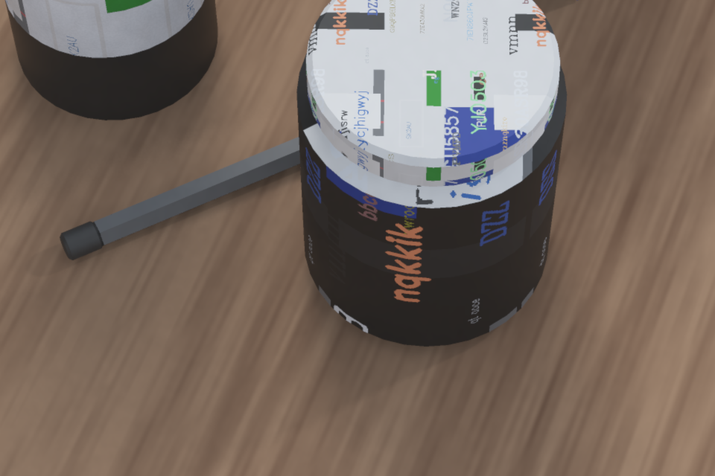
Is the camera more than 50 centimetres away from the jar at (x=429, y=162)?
yes

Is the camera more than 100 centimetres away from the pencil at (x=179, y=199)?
no

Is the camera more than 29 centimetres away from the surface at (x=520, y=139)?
yes

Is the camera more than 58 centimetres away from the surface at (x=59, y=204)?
yes

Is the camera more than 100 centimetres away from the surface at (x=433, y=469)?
no

